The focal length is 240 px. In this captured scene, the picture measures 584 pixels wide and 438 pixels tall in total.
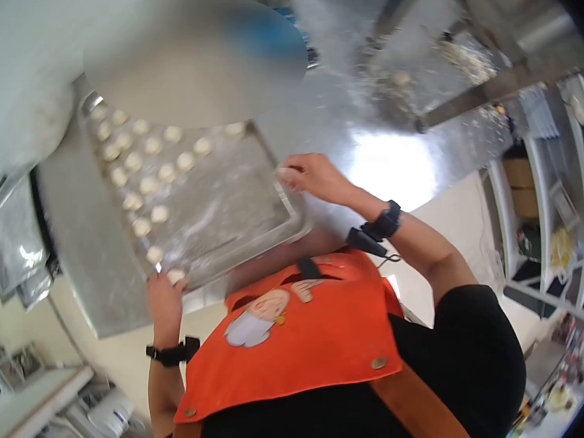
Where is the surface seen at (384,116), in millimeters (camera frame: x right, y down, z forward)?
(228, -243, 510)

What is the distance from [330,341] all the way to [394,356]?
0.066 m

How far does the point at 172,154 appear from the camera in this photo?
457mm

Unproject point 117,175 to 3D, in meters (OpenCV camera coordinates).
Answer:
(-0.407, -0.104, 0.452)

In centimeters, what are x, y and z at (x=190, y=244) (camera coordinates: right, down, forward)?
(-21.8, 5.6, 48.5)

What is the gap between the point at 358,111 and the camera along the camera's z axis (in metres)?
0.507

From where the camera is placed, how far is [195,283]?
493 millimetres

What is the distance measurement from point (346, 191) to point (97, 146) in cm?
57.6

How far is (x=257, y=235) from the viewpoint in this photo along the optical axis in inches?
19.73

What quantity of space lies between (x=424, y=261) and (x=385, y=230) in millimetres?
86

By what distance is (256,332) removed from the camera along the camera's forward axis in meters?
0.276

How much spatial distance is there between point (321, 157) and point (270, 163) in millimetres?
157

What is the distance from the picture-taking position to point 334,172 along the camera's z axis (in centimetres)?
35.5

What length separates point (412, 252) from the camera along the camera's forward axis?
0.348 meters

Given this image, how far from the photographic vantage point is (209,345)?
0.294m

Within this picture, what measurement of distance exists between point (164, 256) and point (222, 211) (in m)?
0.169

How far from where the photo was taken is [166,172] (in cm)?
45.7
